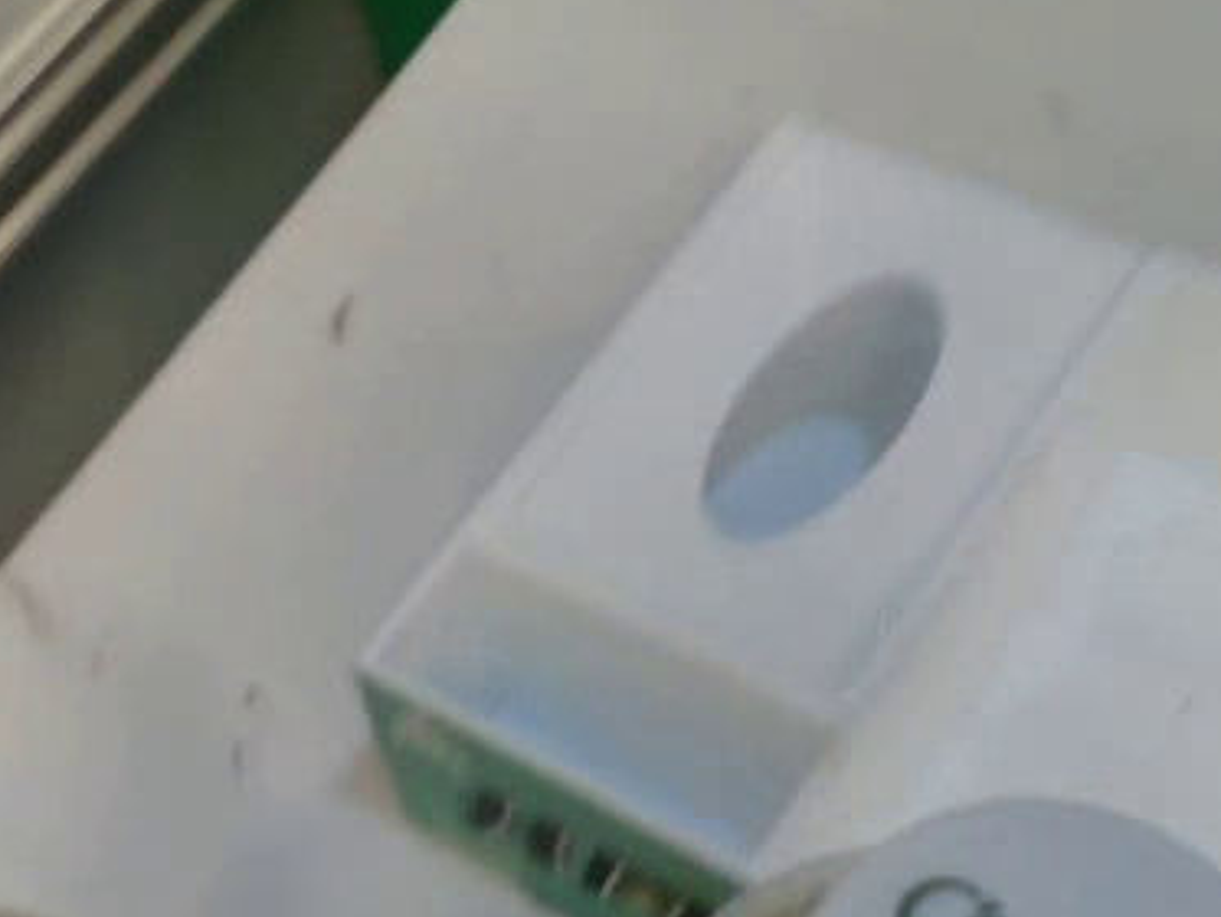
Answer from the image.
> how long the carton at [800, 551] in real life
Approx. 20.9 centimetres
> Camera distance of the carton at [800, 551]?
Approx. 45.5 centimetres
